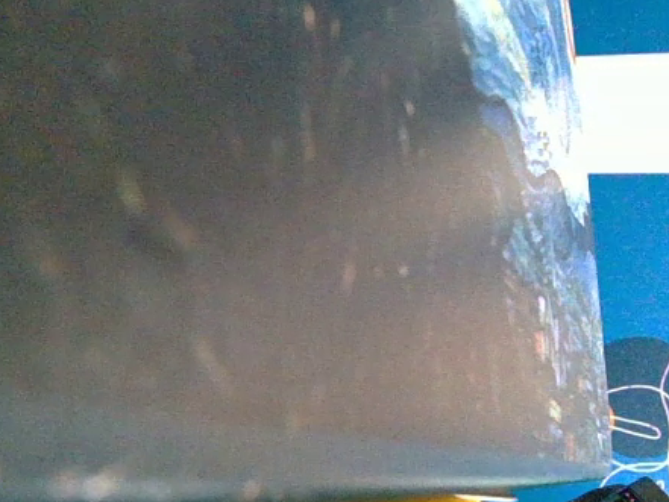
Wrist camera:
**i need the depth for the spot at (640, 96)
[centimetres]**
58.0

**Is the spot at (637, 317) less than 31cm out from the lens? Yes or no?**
No.

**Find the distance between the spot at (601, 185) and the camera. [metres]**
0.579

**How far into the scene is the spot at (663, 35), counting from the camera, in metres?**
0.581

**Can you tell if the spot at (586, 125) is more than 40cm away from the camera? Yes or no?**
Yes.

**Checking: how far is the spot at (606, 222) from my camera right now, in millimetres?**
576

